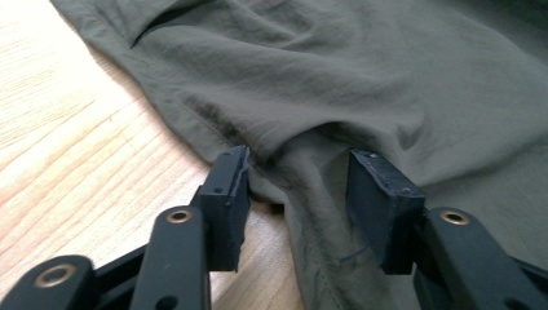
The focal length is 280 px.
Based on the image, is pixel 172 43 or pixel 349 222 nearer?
pixel 349 222

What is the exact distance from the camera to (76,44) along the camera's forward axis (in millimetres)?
152

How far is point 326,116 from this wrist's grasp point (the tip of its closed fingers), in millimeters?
27

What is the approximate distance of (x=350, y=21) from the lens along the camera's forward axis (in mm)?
149

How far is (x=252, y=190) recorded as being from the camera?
0.305 feet

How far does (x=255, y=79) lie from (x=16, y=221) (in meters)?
0.105

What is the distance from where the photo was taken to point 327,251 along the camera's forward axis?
0.280 ft

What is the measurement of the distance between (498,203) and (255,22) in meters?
0.128

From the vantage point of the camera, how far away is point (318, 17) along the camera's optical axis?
14.4 cm

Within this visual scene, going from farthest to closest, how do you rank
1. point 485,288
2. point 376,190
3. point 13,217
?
point 13,217 > point 376,190 > point 485,288

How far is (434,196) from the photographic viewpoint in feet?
0.334

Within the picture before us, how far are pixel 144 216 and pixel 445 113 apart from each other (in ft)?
0.441

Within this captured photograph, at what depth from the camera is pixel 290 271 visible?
3.41 inches

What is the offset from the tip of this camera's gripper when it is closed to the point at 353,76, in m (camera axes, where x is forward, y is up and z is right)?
(0.003, 0.040, 0.023)

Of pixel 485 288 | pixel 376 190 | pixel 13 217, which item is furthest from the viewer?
pixel 13 217

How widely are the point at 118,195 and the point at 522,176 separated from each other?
0.159 meters

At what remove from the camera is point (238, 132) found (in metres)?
0.099

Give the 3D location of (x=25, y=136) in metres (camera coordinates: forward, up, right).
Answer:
(0.121, 0.008, -0.108)

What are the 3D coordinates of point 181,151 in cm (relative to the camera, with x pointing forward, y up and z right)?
(11.3, 0.1, -3.7)

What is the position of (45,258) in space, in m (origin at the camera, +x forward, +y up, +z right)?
(0.098, -0.037, -0.080)

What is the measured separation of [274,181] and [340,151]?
0.085 feet

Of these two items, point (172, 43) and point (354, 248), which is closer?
point (354, 248)

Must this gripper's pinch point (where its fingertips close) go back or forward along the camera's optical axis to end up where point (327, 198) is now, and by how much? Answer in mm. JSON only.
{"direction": "back", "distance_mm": 22}

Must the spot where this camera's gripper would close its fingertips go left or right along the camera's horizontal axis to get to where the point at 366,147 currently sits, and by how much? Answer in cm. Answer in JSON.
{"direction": "right", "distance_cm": 2.3}

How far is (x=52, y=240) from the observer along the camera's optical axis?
10.1 cm

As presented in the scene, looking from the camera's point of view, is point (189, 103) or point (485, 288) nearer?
point (485, 288)

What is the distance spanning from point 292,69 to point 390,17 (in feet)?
0.272
